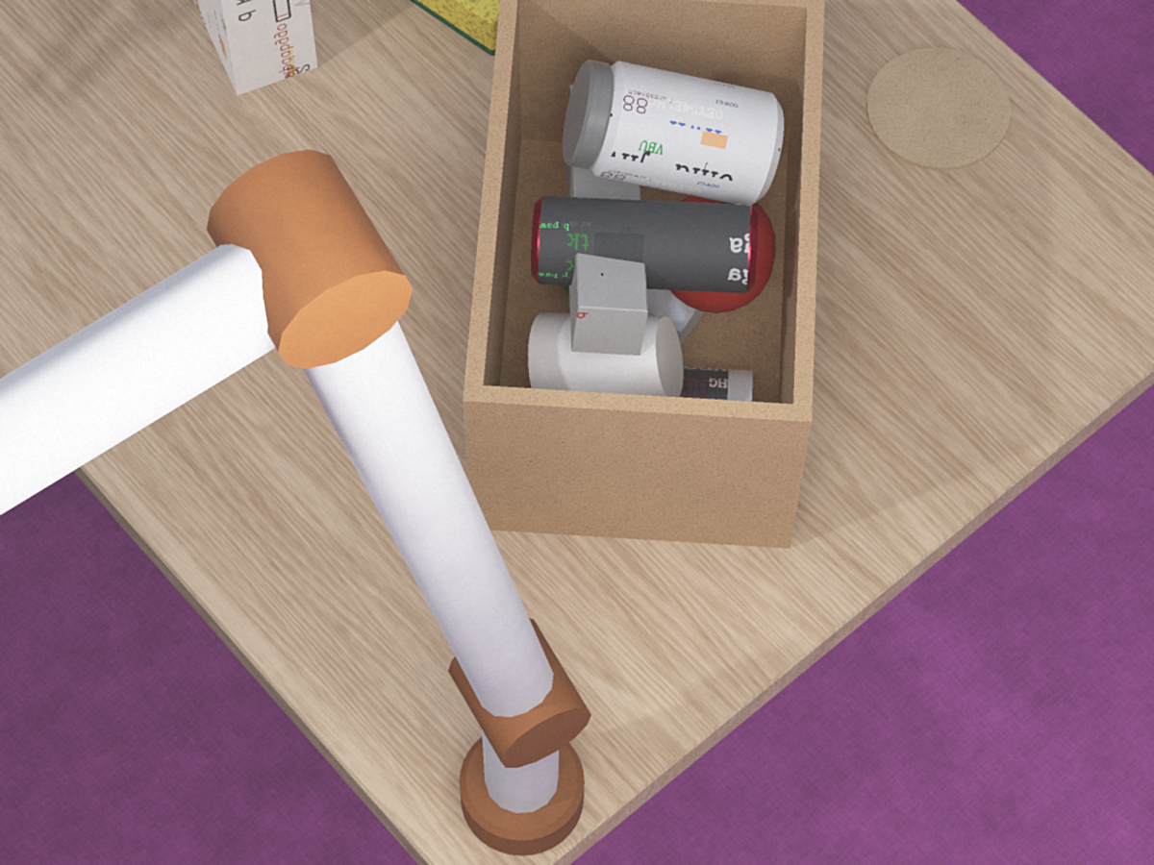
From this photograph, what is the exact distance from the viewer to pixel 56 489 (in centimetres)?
287.5

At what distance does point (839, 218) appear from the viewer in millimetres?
1914

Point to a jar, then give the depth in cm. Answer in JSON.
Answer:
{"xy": [673, 132], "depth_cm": 171.6}

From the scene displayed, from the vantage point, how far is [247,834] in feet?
8.892

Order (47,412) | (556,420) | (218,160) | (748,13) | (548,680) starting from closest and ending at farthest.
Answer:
(47,412)
(548,680)
(556,420)
(748,13)
(218,160)

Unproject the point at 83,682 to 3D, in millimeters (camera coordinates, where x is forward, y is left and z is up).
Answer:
(2780, 475, -241)

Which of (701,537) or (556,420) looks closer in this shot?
(556,420)

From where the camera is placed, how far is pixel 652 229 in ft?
5.618

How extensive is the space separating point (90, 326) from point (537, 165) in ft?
2.873

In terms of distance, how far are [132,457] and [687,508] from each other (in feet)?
1.168

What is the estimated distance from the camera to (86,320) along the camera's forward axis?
187.4cm

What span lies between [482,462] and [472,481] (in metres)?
0.027

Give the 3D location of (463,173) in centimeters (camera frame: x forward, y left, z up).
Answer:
(192.8, 7.6, 17.3)

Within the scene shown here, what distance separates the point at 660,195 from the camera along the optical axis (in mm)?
1918

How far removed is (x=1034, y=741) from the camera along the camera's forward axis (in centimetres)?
275.9

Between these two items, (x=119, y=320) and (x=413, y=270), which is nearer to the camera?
(x=119, y=320)

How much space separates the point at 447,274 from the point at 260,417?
15.8 centimetres

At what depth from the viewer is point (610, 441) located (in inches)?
66.52
